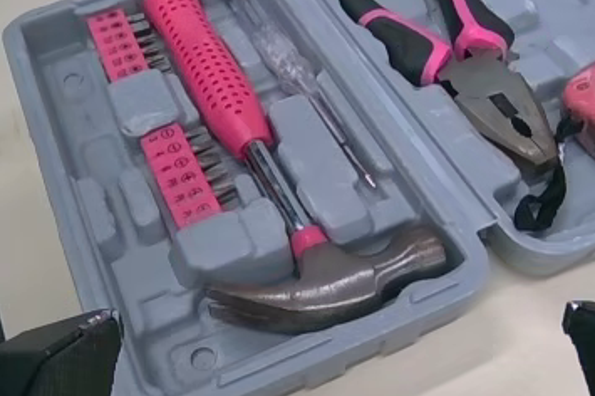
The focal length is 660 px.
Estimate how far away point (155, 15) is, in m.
0.284
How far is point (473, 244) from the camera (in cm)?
20.5
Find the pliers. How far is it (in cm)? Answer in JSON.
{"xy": [491, 94], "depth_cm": 24.1}
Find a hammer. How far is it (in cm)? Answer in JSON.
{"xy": [339, 287], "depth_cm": 20.3}
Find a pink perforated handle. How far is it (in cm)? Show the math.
Pixel: (220, 88)
Edges: (184, 82), (231, 56)
Span in pixels = √((231 − 184)² + (82 − 56)²) = 54 px
Real span ≈ 2.2 cm
Distance = focal length × real span / span in pixels = 660 × 2.2 / 54 = 26.9 cm
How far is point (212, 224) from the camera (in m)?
0.218
